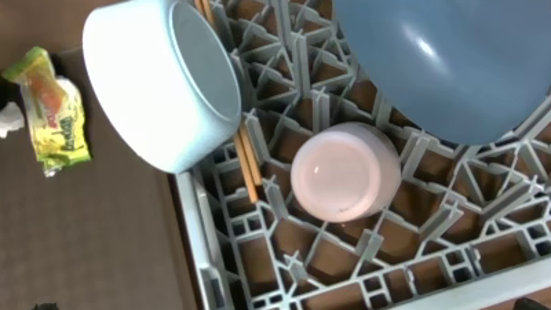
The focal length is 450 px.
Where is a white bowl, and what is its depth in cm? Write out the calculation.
Location: (163, 77)
Endpoints: (122, 3), (205, 154)
Size in the image = √((205 − 122)² + (154 − 3)²) = 172 px
True size ≈ 10.1 cm
Distance from the camera = focal length × true size ÷ size in the image = 450 × 10.1 ÷ 172 = 26.4 cm
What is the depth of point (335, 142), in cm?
28.1
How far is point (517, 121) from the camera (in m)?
0.306
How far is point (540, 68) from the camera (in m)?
0.303
